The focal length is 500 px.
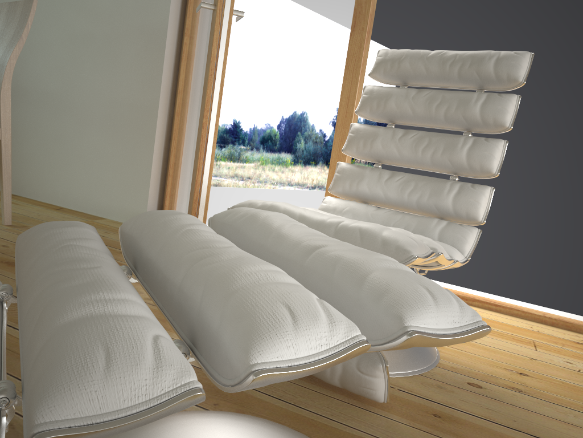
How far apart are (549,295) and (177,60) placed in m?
2.09

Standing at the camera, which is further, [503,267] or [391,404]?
[503,267]

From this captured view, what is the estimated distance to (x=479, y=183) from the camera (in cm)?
211

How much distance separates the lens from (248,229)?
0.83 m

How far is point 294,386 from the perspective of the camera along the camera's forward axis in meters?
1.18

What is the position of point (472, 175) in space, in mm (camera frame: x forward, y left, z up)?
(1635, -588, 92)

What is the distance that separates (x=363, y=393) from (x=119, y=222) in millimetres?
1990

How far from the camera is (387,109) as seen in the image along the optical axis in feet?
5.95

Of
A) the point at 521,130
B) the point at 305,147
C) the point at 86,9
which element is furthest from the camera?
the point at 305,147

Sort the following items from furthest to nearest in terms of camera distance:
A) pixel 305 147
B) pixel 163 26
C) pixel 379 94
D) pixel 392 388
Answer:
pixel 305 147
pixel 163 26
pixel 379 94
pixel 392 388

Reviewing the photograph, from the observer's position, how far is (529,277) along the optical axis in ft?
6.71

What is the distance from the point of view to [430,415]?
1.14 meters

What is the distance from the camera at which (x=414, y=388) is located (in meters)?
1.27

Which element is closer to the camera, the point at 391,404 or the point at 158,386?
the point at 158,386

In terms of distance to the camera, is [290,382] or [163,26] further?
[163,26]

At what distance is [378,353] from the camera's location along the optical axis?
1113 millimetres

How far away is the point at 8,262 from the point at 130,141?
3.53ft

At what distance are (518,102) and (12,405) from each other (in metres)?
1.60

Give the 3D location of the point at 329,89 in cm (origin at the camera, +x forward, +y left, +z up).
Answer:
(2429, -185, 548)

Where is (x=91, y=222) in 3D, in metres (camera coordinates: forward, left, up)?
(2.65, 1.05, -0.10)

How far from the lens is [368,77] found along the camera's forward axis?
229cm

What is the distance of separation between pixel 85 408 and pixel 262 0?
21202 millimetres

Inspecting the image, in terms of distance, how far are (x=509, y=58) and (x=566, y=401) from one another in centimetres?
104
